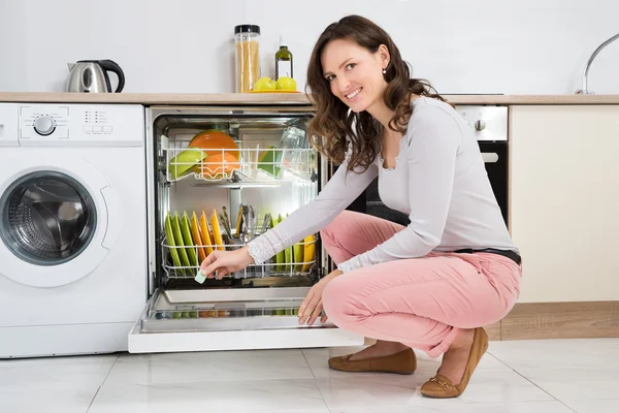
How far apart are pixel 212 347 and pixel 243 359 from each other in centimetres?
44

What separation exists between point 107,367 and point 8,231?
56cm

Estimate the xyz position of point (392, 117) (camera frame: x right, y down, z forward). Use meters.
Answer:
(0.23, -0.25, 1.84)

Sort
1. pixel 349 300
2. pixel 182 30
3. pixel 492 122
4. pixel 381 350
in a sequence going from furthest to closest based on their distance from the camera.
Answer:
pixel 182 30, pixel 492 122, pixel 381 350, pixel 349 300

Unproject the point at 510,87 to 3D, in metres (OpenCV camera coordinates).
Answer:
(0.96, -0.57, 3.15)

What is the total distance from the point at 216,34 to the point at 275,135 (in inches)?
23.4

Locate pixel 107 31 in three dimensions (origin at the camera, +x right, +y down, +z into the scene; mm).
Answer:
(-890, -772, 2912)

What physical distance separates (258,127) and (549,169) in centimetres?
115

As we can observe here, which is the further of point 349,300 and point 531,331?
point 531,331

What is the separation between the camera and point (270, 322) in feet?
6.30

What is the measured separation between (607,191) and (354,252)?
3.58 feet

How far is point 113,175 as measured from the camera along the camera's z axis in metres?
2.27

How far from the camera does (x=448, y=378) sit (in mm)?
1851

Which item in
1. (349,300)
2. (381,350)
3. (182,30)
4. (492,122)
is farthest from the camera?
(182,30)

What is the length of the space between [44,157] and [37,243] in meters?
0.32

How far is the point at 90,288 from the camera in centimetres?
226

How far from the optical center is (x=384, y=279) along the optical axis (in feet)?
5.70

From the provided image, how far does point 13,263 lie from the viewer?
2.18m

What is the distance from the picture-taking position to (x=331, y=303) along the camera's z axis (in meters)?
1.77

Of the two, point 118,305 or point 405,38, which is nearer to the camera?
point 118,305

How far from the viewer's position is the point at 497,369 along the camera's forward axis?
213 cm

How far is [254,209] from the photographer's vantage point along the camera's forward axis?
110 inches
